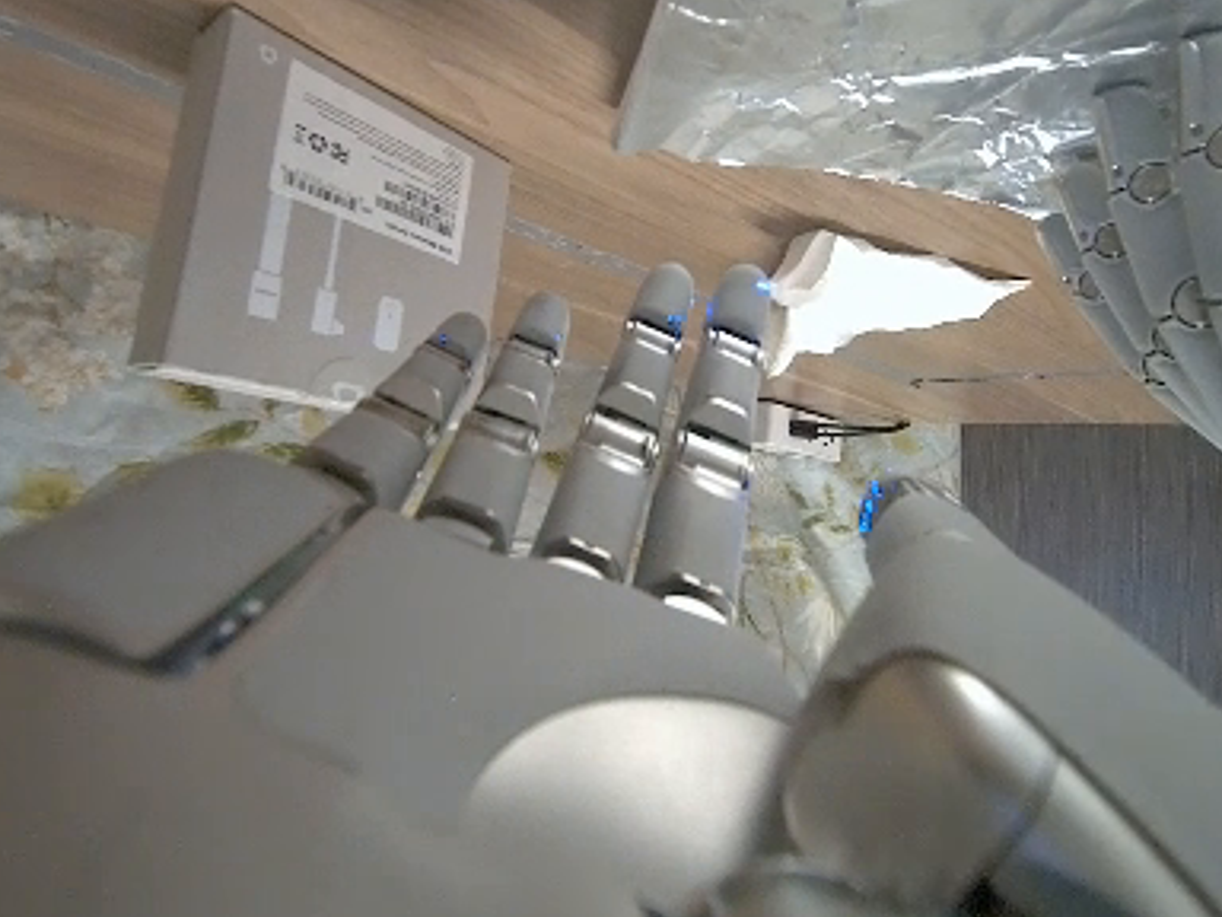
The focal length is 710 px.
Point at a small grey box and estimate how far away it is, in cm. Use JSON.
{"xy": [332, 218], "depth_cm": 22.8}
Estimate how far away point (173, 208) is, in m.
0.210
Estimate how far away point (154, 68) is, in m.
0.250
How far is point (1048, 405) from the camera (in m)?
0.612
